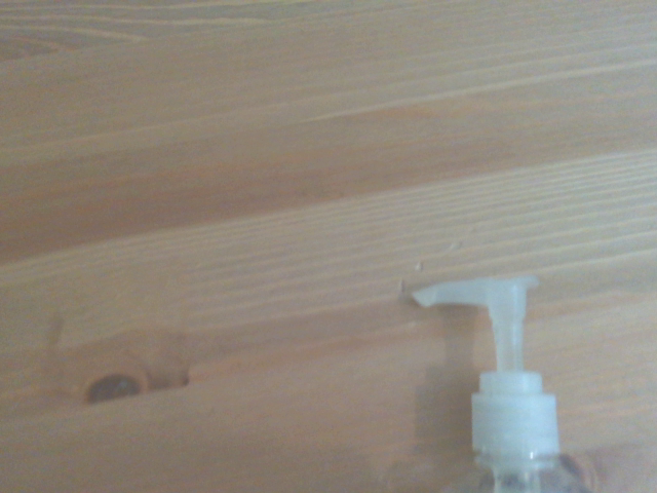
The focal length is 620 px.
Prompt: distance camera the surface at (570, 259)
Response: Approximately 9 in.

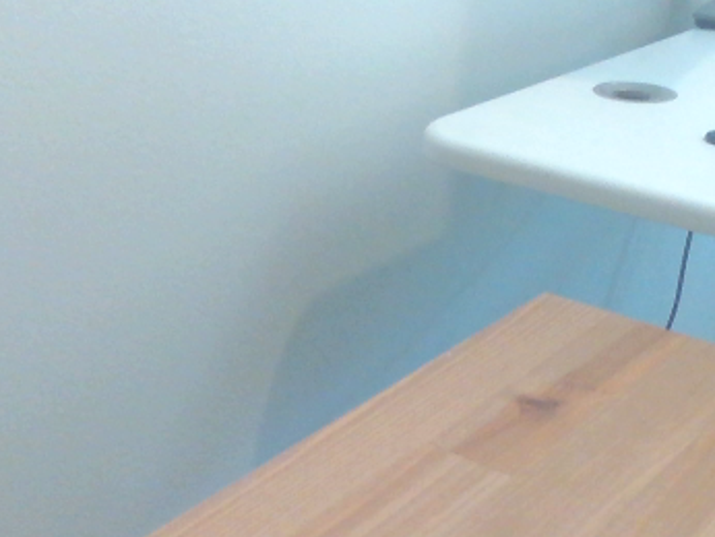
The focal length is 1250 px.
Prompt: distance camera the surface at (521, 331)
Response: Approximately 26 in.

